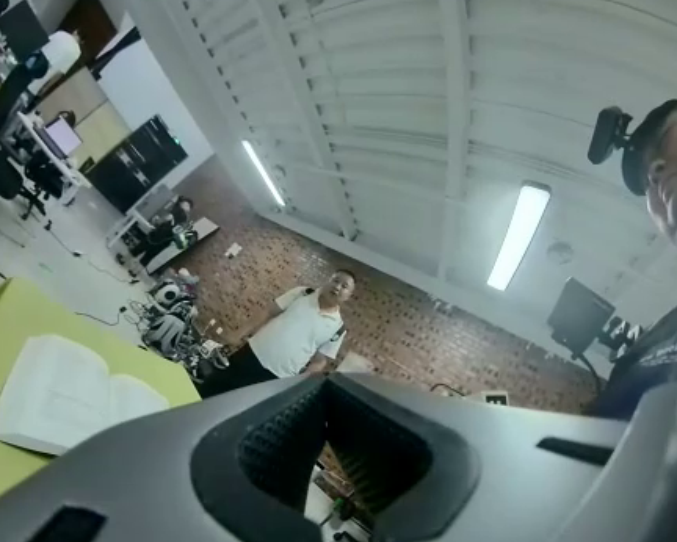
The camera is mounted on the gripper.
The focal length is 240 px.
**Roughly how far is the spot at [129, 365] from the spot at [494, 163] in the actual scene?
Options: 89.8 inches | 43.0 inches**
89.8 inches

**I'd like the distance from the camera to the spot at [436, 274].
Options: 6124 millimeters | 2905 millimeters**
2905 millimeters

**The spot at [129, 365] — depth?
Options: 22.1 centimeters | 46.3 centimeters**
46.3 centimeters

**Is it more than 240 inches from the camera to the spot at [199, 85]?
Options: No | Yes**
No

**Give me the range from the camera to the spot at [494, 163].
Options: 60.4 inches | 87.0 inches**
60.4 inches

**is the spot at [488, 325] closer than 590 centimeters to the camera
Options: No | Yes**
Yes

